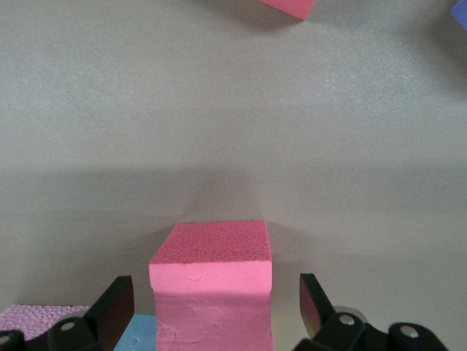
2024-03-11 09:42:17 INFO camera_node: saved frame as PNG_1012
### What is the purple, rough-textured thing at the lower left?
It looks like a purple foam block.

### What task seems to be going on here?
Picking up a pink block

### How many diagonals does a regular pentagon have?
Five diagonals

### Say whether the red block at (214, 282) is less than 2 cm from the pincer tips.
no

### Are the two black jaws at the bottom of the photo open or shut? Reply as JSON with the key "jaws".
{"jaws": "open"}

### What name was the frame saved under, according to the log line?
The frame was saved as PNG_1012.

